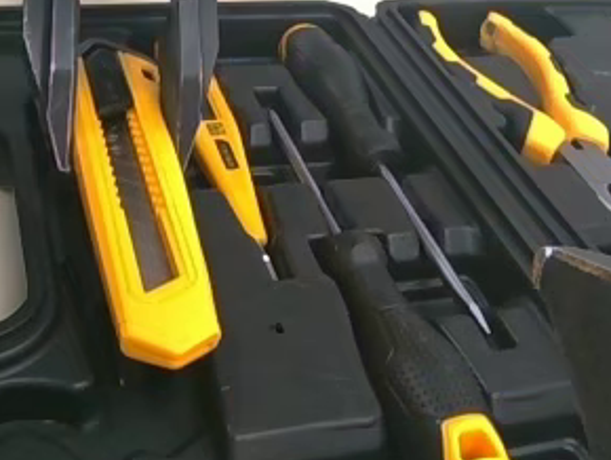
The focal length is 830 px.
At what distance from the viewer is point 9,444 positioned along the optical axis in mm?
183

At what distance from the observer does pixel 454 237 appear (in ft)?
0.869

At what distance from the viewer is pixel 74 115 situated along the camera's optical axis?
0.230m

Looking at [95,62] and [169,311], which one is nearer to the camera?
[169,311]

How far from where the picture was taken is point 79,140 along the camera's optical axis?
226mm

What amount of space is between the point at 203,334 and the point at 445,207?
0.111 metres

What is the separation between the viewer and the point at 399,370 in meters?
0.216

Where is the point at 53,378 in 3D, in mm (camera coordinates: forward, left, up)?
(195, 61, -36)

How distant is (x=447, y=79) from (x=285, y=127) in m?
0.065

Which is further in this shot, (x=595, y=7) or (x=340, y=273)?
(x=595, y=7)

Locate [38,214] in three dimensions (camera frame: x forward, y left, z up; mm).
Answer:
(230, 77, 4)

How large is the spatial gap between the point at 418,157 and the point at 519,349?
83mm

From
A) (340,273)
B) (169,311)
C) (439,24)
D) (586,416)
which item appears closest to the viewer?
(586,416)

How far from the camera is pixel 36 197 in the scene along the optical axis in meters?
0.235

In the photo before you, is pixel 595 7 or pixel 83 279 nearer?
pixel 83 279

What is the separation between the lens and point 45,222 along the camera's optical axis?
0.748ft

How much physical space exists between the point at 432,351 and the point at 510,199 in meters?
0.074

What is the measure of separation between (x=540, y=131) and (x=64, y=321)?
18.2 cm

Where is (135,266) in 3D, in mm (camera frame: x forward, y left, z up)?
(200, 42, -9)

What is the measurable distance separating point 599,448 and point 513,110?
0.761 feet

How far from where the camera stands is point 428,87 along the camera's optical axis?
0.314 m

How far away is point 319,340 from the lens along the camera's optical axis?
0.728ft

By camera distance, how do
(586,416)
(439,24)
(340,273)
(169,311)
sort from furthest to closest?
(439,24), (340,273), (169,311), (586,416)
